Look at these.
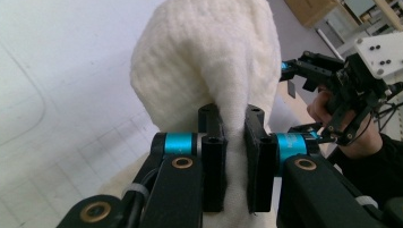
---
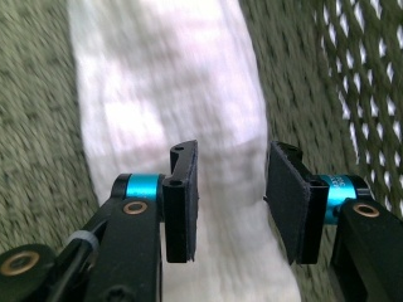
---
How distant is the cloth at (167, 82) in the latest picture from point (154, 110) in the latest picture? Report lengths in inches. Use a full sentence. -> In the real scene, point (154, 110) in the latest picture and the cloth at (167, 82) in the latest picture are separated by 0.6 inches, point to point.
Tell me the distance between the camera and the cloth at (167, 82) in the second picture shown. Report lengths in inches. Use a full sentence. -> The estimated depth of the cloth at (167, 82) in the second picture shown from the camera is 5.3 inches.
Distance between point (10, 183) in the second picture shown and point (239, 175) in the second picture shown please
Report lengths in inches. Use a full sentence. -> The straight-line distance between point (10, 183) in the second picture shown and point (239, 175) in the second picture shown is 4.2 inches.
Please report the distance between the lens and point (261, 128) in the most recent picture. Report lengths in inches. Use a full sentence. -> Measured from the camera, point (261, 128) in the most recent picture is 5.6 inches away.
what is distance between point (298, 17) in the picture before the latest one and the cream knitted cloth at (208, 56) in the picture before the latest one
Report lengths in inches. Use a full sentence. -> The actual distance between point (298, 17) in the picture before the latest one and the cream knitted cloth at (208, 56) in the picture before the latest one is close to 115.1 inches.
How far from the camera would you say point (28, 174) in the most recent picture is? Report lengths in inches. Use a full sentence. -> Seen from the camera, point (28, 174) in the most recent picture lies at a depth of 5.0 inches.
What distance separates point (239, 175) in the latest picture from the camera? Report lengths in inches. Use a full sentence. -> Relative to the camera, point (239, 175) in the latest picture sits at a depth of 5.5 inches.
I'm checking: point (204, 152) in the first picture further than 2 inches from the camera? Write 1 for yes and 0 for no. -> 1
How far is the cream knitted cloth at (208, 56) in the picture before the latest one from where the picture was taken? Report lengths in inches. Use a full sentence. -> The cream knitted cloth at (208, 56) in the picture before the latest one appears at a camera distance of 3.8 inches.
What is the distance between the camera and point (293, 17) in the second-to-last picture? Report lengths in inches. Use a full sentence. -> The camera is separated from point (293, 17) in the second-to-last picture by 102.6 inches.
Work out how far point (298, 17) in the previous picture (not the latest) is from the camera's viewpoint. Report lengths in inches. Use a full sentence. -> The distance from the camera to point (298, 17) in the previous picture (not the latest) comes out to 103.5 inches.
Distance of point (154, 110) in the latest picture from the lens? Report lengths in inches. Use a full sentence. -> Point (154, 110) in the latest picture has a depth from the camera of 5.3 inches.
